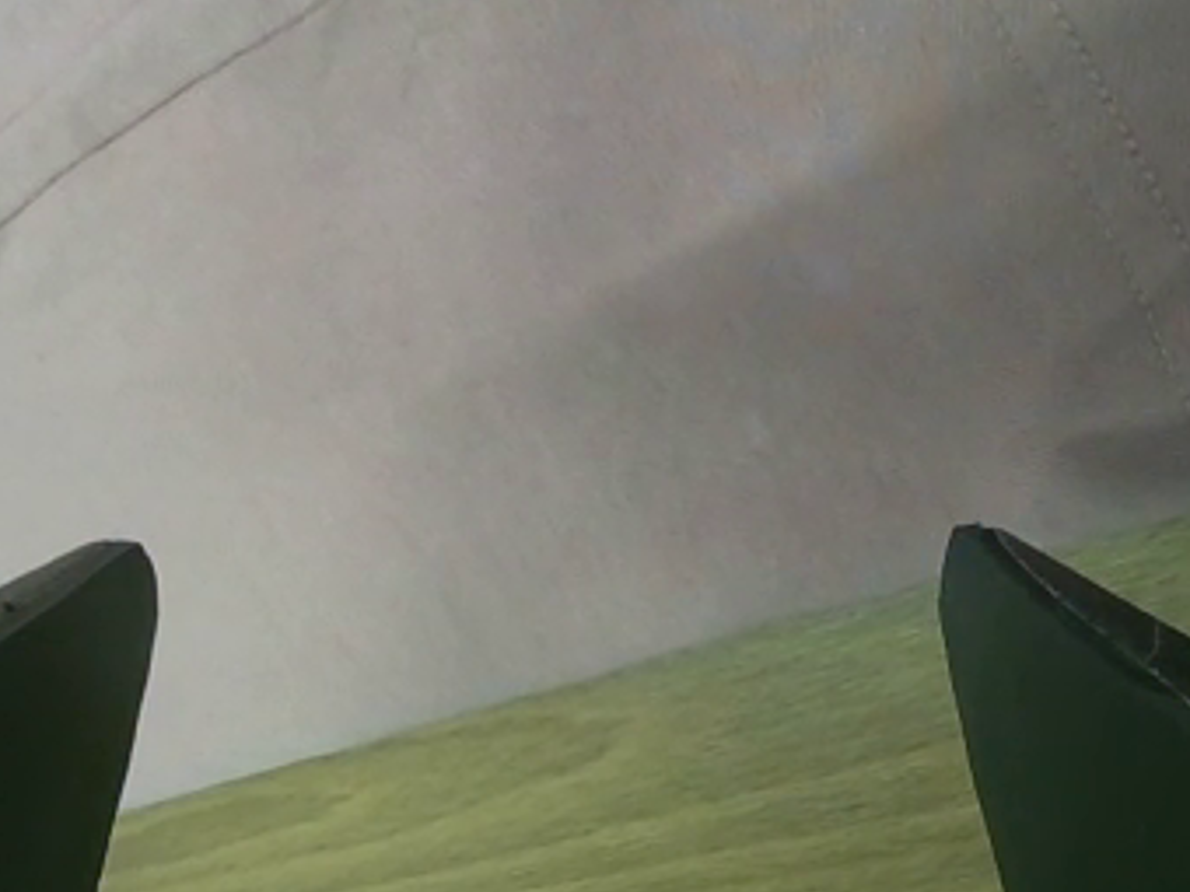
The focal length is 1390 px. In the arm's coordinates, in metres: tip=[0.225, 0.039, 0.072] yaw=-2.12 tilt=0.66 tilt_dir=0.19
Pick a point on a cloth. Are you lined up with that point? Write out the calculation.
Cloth: pixel (509, 96)
Going straight down, the gripper lands at: (711, 406)
Error right in the image ~ -0.028 m
Error up in the image ~ 0.040 m
Image right, in the arm's axes = (cos(yaw), sin(yaw)) = (cos(-2.12), sin(-2.12)) = (-0.522, -0.853)
Image up, in the arm's axes = (-sin(yaw), cos(yaw)) = (0.853, -0.522)
Move = error right * image right + error up * image up = -0.028 * (-0.522, -0.853) + 0.040 * (0.853, -0.522) = (0.049, 0.003) m
Target = tip + move = (0.225, 0.039) + (0.049, 0.003) = (0.274, 0.042) m
Length of the move = sqrt(0.049**2 + 0.003**2) = 0.049 m
Lined up (within 0.02 m)? 0.049 >= 0.02, so no
